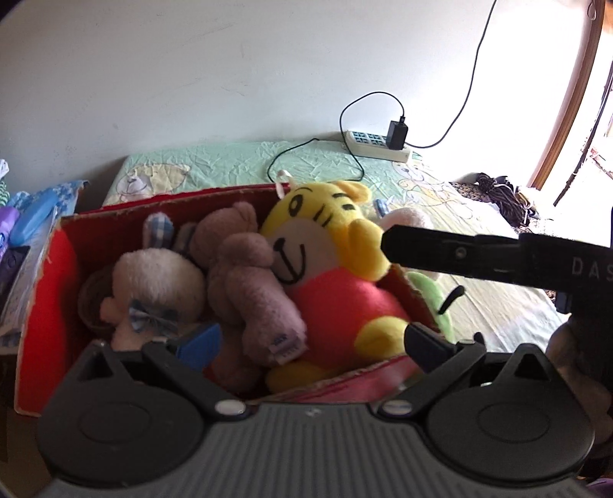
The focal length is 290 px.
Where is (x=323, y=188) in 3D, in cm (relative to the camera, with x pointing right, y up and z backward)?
(0.6, 5.3, -22.3)

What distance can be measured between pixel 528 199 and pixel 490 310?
0.92 m

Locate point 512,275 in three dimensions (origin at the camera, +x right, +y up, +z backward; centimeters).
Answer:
(7.2, -0.8, -8.7)

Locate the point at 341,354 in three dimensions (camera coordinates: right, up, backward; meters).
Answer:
(0.016, -0.063, -0.174)

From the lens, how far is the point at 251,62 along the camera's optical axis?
0.50 metres

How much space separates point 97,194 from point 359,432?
2.579 feet

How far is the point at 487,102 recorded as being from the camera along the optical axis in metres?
0.73

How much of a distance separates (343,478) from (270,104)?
2.216 feet

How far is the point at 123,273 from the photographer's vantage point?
6.94 inches

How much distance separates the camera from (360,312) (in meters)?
0.19

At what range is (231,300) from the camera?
18.9 cm

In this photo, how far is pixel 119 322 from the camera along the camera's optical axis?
17.4 cm

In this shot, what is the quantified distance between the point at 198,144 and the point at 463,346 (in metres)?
0.66

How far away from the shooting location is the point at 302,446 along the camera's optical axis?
4.5 cm

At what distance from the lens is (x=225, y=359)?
186 mm

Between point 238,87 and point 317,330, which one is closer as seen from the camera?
point 317,330

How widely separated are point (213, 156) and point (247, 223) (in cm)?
39.6

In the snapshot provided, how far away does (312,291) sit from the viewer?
0.20 meters

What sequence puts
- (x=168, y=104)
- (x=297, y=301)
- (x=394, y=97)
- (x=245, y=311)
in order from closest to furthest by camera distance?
(x=245, y=311) → (x=297, y=301) → (x=168, y=104) → (x=394, y=97)

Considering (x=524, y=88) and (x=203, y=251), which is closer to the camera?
(x=203, y=251)

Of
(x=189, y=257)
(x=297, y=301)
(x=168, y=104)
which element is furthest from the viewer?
(x=168, y=104)

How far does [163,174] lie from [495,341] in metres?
0.63

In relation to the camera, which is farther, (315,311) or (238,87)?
(238,87)
